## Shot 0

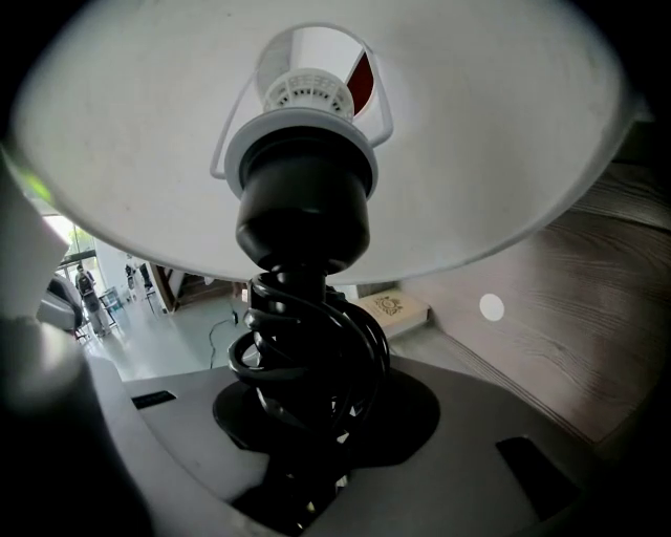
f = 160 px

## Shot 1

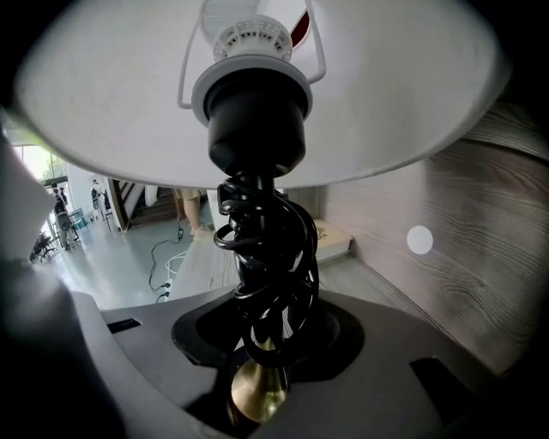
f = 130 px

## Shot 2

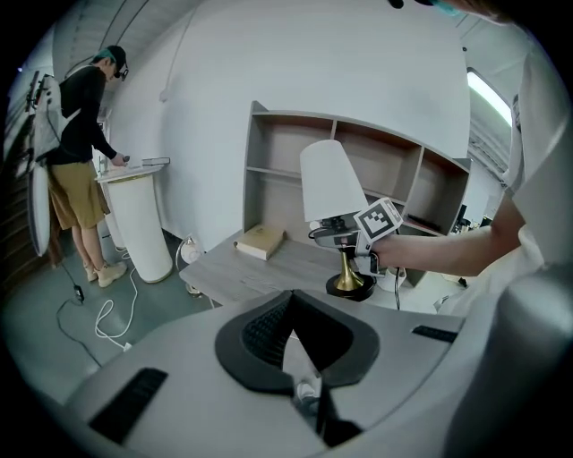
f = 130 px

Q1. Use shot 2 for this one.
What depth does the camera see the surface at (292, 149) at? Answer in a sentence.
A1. In camera coordinates, the surface at (292, 149) has a depth of 0.562 m.

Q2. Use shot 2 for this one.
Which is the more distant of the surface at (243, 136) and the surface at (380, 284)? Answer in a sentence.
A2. Between the surface at (380, 284) and the surface at (243, 136), the one that lies farther from the camera is the surface at (243, 136).

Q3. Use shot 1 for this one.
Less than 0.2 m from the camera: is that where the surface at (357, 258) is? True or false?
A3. false

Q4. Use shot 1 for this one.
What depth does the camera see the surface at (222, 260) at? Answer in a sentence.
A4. Measured from the camera, the surface at (222, 260) is 0.335 m away.

